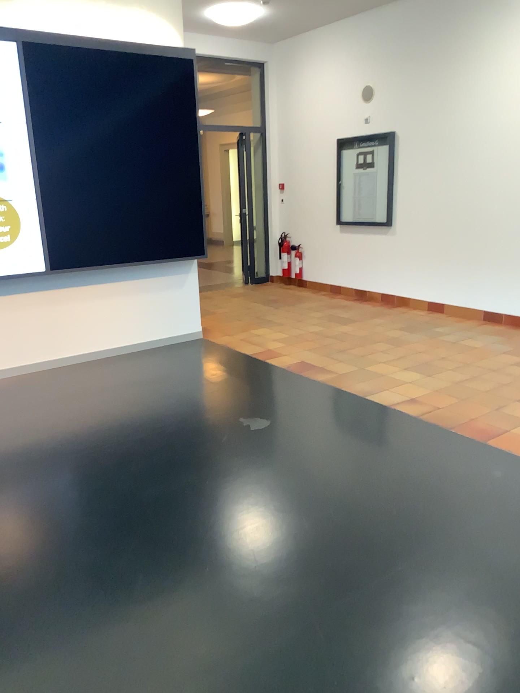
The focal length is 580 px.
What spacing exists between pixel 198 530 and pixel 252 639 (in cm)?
71

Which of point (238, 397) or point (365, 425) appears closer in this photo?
point (365, 425)

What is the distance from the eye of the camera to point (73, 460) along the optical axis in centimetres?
335

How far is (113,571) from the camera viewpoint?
93.2 inches

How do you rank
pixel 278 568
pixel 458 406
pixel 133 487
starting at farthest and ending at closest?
pixel 458 406 → pixel 133 487 → pixel 278 568

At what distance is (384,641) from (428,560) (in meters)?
0.51

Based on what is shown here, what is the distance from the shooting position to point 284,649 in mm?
1946

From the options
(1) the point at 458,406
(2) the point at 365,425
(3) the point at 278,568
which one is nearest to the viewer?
(3) the point at 278,568

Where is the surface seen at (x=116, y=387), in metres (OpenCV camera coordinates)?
(-1.11, 0.38, 4.50)

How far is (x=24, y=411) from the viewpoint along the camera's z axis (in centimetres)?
409

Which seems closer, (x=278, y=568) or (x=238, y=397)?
(x=278, y=568)

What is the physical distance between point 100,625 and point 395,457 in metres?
1.84

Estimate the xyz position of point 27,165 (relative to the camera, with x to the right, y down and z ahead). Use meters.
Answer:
(-1.87, -1.40, 4.63)

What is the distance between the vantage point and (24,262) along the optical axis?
15.3 feet

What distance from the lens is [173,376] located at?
15.4 feet

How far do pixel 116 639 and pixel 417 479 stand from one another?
170cm

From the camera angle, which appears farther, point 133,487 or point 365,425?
point 365,425

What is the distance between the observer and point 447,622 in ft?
6.70

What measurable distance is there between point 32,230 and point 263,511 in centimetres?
322

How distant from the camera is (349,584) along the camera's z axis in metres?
2.25

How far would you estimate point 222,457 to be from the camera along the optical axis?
3.34 meters

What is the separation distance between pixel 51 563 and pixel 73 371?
2662 mm

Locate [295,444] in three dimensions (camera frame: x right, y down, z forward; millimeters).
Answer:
(220, 637, 3486)
